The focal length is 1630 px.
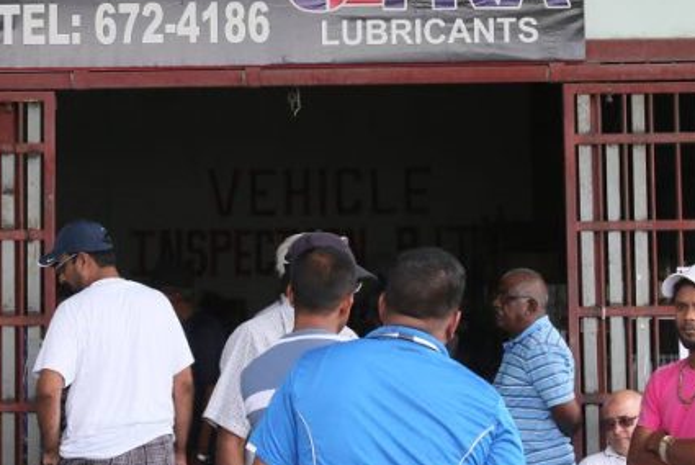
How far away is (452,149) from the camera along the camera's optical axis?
12.4 metres

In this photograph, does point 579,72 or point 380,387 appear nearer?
point 380,387

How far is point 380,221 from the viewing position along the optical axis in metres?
12.3

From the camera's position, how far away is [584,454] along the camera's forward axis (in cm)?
649

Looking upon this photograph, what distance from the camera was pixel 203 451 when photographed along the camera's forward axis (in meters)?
6.60

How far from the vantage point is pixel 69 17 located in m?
6.36

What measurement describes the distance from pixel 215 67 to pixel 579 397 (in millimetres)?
1941

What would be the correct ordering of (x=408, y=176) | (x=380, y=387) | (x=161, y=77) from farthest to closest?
(x=408, y=176) > (x=161, y=77) > (x=380, y=387)

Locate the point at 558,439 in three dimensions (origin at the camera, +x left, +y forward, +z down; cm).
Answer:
(-79, 611, 77)

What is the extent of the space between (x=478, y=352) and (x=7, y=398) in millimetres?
3209

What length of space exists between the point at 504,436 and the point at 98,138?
29.9 ft

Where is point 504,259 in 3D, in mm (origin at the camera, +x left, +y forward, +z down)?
(-1177, 12243, 202)

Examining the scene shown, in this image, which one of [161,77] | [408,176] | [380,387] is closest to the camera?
[380,387]

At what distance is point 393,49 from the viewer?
6.39m

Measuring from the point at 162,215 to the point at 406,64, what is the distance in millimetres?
6163

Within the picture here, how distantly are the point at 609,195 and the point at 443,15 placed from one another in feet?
3.25

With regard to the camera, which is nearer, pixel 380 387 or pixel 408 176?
pixel 380 387

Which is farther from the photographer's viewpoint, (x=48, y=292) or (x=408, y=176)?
(x=408, y=176)

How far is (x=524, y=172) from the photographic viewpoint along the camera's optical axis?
12.4 metres

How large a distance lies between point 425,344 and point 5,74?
133 inches

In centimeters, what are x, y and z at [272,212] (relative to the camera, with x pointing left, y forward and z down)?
(57, 1234, -16)

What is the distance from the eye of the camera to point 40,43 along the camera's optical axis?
636cm

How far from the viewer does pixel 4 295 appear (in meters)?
6.51
